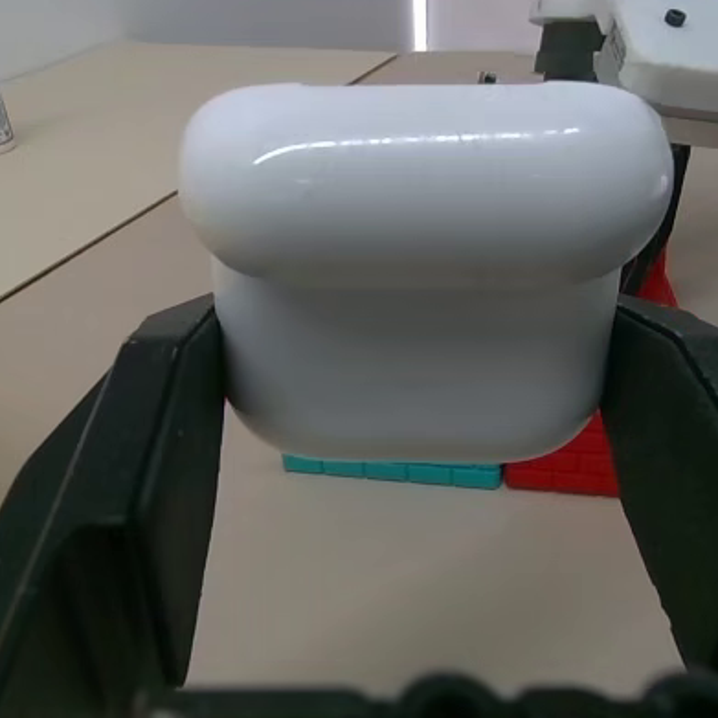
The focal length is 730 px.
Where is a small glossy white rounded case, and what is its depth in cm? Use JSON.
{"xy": [421, 245], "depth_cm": 7.6}
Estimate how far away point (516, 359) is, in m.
0.09
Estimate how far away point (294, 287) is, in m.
0.08
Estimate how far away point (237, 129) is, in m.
0.08
